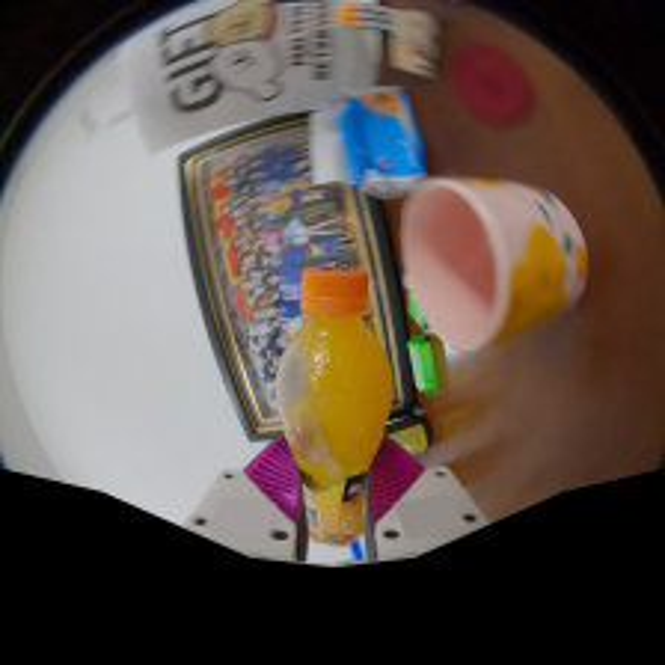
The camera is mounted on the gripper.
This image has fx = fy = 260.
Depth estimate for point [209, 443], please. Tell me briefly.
The range from the camera to point [209, 443] is 55.5 cm.
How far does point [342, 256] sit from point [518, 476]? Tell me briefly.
Point [342, 256] lies at a distance from point [518, 476] of about 40.8 cm.
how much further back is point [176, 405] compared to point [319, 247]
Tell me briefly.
Point [176, 405] is more remote from the camera than point [319, 247] by 10.5 cm.
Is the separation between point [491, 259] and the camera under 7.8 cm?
no
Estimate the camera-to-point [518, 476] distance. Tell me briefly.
Point [518, 476] is at a depth of 19.0 cm.
